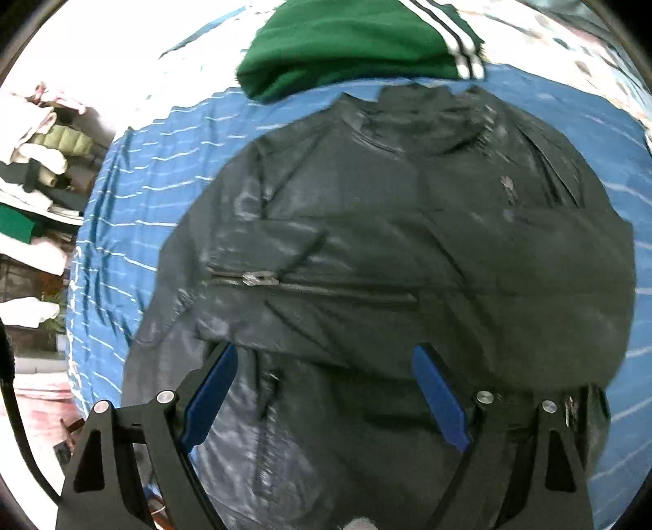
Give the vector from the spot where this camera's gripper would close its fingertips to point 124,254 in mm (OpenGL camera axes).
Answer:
(-304, 70, -169)

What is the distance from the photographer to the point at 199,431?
0.201ft

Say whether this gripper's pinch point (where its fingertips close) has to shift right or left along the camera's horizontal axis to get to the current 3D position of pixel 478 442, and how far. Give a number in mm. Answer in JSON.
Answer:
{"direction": "right", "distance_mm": 40}

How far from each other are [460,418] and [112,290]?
0.444 meters

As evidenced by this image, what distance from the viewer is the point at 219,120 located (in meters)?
0.285

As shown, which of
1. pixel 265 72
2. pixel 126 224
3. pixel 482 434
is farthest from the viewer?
pixel 126 224

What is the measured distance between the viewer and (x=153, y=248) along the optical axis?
0.271m

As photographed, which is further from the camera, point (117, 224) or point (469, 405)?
point (117, 224)

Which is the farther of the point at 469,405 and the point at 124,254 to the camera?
the point at 124,254

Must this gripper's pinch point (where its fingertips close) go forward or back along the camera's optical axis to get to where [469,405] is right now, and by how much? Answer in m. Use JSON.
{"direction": "back", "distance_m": 0.069}

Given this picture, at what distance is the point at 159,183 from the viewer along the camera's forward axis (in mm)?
301

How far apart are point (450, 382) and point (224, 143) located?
32.5 centimetres

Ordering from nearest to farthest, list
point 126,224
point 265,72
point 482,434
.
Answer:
point 482,434
point 265,72
point 126,224

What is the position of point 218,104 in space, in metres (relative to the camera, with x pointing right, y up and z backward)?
(-0.160, 0.263, -0.297)

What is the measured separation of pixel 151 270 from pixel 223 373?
250 millimetres

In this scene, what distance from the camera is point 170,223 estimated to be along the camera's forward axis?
266 millimetres

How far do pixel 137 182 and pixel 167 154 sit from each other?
0.084 metres

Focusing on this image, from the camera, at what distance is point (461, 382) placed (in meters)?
0.072

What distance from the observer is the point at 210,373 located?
0.080 metres

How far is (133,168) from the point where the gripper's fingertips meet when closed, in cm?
49.3

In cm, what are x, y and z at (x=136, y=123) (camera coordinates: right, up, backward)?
(-44.6, 36.6, -39.3)

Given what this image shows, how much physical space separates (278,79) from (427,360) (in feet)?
1.066

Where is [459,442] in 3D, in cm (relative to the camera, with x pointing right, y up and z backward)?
(4.1, -5.0, -5.5)

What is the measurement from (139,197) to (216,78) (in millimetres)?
239

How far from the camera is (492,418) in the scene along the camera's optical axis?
0.174 ft

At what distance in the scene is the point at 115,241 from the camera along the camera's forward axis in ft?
1.051

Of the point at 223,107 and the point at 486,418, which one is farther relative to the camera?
the point at 223,107
